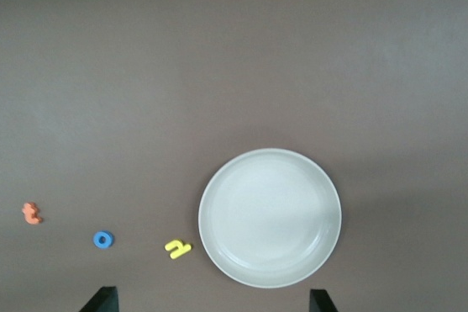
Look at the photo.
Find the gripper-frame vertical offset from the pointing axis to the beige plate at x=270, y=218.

down: 3.4 centimetres

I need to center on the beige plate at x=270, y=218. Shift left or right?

right

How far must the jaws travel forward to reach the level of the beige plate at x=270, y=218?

30.3 centimetres

